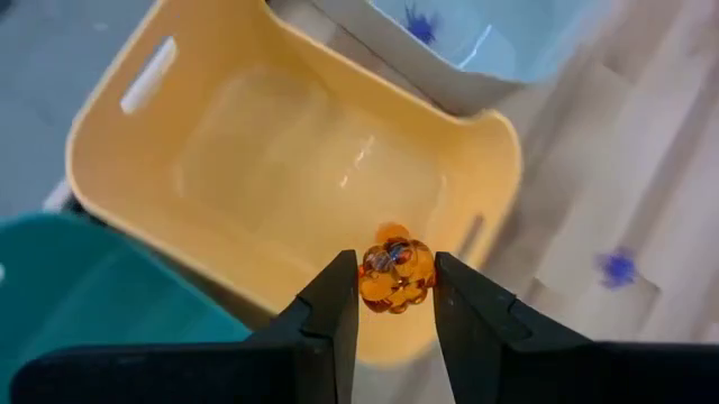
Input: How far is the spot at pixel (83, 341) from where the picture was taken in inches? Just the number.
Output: 9.2
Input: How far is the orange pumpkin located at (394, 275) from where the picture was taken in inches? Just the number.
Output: 3.8
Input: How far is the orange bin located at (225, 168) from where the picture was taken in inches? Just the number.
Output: 9.8
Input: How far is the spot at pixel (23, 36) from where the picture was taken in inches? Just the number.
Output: 39.4
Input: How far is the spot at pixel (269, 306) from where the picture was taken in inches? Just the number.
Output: 6.6
